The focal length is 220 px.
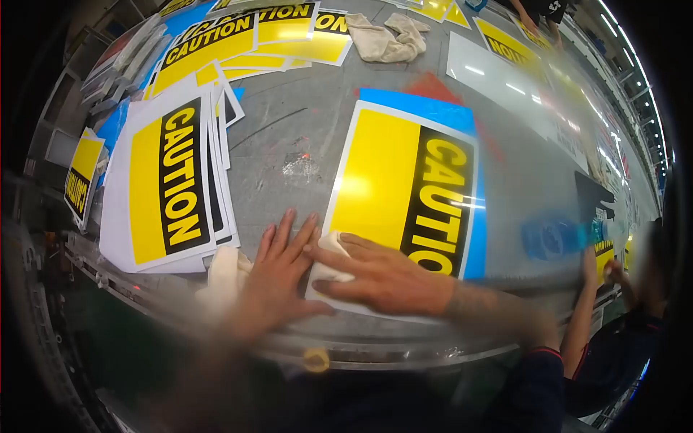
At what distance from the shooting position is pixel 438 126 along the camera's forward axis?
0.36 metres

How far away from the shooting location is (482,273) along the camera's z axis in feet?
1.10

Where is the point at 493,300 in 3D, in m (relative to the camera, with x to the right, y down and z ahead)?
(0.222, 0.118, 0.248)

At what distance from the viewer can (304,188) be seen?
35.2 centimetres

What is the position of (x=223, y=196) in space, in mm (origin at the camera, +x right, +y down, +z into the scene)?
(-201, -38, 344)

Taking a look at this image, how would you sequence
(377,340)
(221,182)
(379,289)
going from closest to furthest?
1. (379,289)
2. (377,340)
3. (221,182)

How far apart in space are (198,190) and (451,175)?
1.478 ft

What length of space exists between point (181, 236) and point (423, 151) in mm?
459

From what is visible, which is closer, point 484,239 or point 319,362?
point 319,362

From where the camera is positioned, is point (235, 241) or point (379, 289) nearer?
point (379, 289)

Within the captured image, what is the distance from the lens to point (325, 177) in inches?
14.01

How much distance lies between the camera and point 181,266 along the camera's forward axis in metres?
0.32

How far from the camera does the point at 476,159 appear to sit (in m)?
0.35

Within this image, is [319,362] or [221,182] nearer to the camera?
[319,362]

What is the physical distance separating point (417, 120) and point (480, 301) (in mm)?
323

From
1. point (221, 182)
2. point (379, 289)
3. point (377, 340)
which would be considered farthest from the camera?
point (221, 182)

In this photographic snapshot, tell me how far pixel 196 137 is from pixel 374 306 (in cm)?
43.6

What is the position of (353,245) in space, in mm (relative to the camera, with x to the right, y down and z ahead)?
(18, 38, 307)

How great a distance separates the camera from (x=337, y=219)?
33.8 cm

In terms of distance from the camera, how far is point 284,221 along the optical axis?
1.087 feet

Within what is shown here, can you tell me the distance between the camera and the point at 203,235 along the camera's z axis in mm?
332

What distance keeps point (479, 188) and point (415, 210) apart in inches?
5.65

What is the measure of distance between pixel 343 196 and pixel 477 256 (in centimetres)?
25.8
